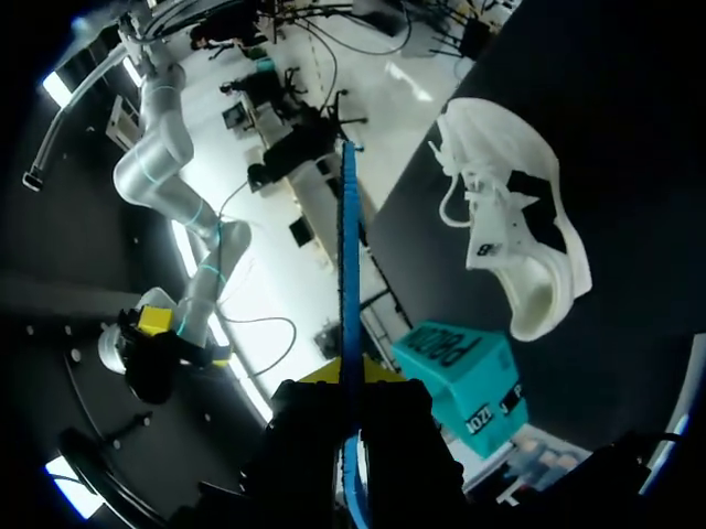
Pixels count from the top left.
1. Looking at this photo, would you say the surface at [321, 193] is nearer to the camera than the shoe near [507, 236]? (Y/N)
N
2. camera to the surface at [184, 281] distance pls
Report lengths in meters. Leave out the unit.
2.545
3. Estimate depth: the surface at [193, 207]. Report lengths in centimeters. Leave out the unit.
48.2
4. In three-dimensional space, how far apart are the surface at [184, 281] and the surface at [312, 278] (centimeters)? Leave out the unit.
181.2
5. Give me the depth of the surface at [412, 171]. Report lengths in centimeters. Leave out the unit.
42.9
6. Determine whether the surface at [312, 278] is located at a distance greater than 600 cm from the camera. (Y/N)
N
